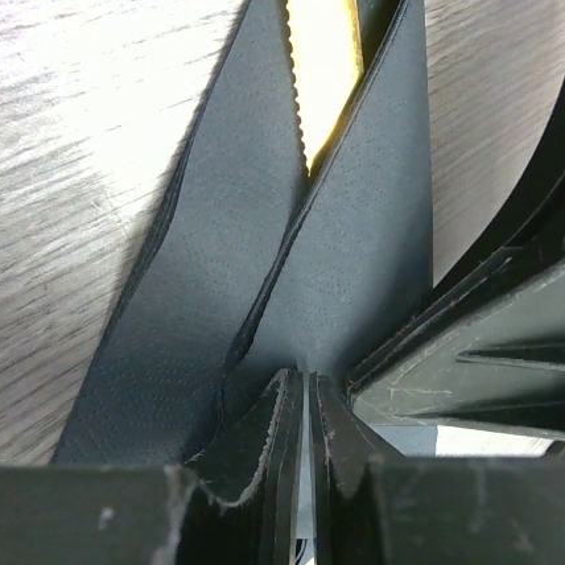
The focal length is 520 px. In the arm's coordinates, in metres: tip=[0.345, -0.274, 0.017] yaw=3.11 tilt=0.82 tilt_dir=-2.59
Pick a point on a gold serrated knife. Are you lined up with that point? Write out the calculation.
Gold serrated knife: pixel (325, 34)
Spot straight below the gripper: (294, 377)
Gap right in the image: about 0.007 m
Gap up in the image: about 0.088 m
Image right, in the arm's axes = (cos(yaw), sin(yaw)) = (cos(3.11), sin(3.11)) = (-1.000, 0.032)
Image up, in the arm's axes = (-sin(yaw), cos(yaw)) = (-0.032, -1.000)
Move = gap right * image right + gap up * image up = 0.007 * (-1.000, 0.032) + 0.088 * (-0.032, -1.000) = (-0.010, -0.088) m
Goal = tip + move = (0.345, -0.274) + (-0.010, -0.088) = (0.335, -0.362) m
Distance to move = sqrt((-0.010)^2 + (-0.088)^2) = 0.089 m
Lined up (within 0.02 m)? 0.089 >= 0.02, so no
